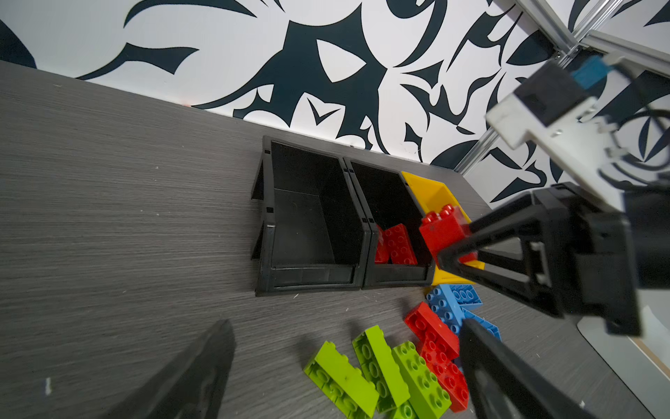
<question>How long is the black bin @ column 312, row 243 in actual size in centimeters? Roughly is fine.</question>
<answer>Along its longest axis, the black bin @ column 312, row 243 measures 19 cm.</answer>
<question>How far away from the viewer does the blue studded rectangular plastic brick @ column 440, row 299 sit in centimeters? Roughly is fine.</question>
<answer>The camera sees the blue studded rectangular plastic brick @ column 440, row 299 at a depth of 34 cm.</answer>
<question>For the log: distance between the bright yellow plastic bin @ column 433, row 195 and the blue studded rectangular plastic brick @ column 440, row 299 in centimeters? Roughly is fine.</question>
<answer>As the crow flies, the bright yellow plastic bin @ column 433, row 195 to the blue studded rectangular plastic brick @ column 440, row 299 is 21 cm.</answer>
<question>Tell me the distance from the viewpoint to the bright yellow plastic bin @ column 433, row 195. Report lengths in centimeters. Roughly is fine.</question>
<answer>Along the camera's viewing axis, the bright yellow plastic bin @ column 433, row 195 is 49 cm out.</answer>
